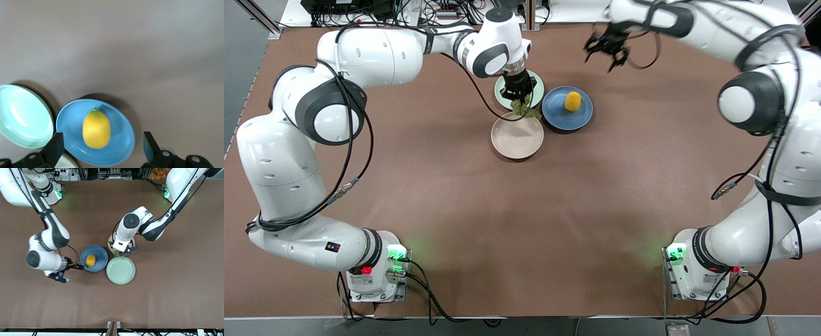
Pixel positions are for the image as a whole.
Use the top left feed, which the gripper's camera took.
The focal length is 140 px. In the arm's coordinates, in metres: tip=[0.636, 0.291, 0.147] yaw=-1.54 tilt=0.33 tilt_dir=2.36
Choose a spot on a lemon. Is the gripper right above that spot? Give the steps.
Lemon: at (96, 128)
Going straight down, the gripper lands at: (123, 89)
Error right in the picture ≈ -0.048 m
Error up in the picture ≈ -0.073 m
Picture right, in the arm's axes = (cos(yaw), sin(yaw)) = (cos(-1.54), sin(-1.54)) = (0.031, -1.000)
Picture up, in the arm's axes = (-sin(yaw), cos(yaw)) = (1.000, 0.031)
Move = error right × picture right + error up × picture up = -0.048 × (0.031, -1.000) + (-0.073) × (1.000, 0.031) = (-0.074, 0.046) m
Target = tip + move = (0.636, 0.291) + (-0.074, 0.046) = (0.562, 0.337) m
Length of the move = √((-0.074)² + 0.046²) = 0.087 m
Lined up (within 0.02 m)? 0.087 ≥ 0.02, so no
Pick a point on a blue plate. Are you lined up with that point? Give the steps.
Blue plate: at (121, 148)
Going straight down, the gripper lands at: (123, 89)
Error right in the picture ≈ -0.002 m
Error up in the picture ≈ -0.155 m
Picture right, in the arm's axes = (cos(yaw), sin(yaw)) = (cos(-1.54), sin(-1.54)) = (0.031, -1.000)
Picture up, in the arm's axes = (-sin(yaw), cos(yaw)) = (1.000, 0.031)
Move = error right × picture right + error up × picture up = -0.002 × (0.031, -1.000) + (-0.155) × (1.000, 0.031) = (-0.155, -0.003) m
Target = tip + move = (0.636, 0.291) + (-0.155, -0.003) = (0.481, 0.288) m
Length of the move = √((-0.155)² + (-0.003)²) = 0.155 m
Lined up (within 0.02 m)? 0.155 ≥ 0.02, so no
